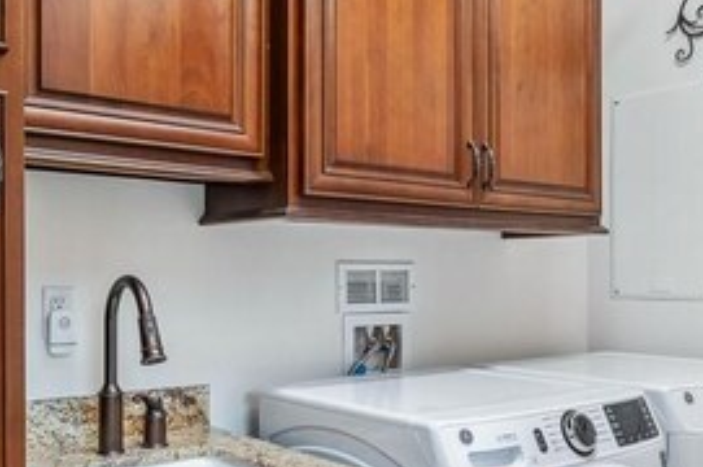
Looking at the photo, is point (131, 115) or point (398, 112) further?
point (398, 112)

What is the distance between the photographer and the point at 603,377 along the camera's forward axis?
207cm

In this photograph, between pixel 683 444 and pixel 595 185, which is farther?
pixel 595 185

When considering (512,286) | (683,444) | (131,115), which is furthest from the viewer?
(512,286)

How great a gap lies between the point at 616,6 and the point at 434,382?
1706 mm

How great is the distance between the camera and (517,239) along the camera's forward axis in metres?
2.69

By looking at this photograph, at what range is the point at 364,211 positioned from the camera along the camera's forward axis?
1.77 metres

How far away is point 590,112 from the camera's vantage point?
7.59 feet

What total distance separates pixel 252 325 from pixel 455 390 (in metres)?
0.54

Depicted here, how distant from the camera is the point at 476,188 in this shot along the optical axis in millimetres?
1992

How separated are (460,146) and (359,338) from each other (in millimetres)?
635

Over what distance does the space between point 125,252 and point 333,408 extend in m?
0.59

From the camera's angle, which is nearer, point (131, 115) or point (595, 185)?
point (131, 115)

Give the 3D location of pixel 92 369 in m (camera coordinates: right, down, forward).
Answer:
(-0.58, 0.30, 1.72)

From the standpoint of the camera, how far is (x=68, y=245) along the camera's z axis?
1.70 m

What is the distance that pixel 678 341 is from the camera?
265 cm

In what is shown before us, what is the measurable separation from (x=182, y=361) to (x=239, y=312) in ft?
0.65

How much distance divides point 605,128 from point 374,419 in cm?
179

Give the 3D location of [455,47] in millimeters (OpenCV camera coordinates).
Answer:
(257, -455, 1950)

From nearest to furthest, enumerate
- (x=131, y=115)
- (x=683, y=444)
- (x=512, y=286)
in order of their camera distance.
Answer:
(x=131, y=115) → (x=683, y=444) → (x=512, y=286)

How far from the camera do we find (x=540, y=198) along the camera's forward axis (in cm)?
217

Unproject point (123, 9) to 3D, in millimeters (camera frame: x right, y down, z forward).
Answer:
(-421, -412, 1465)

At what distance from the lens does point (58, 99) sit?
138 centimetres
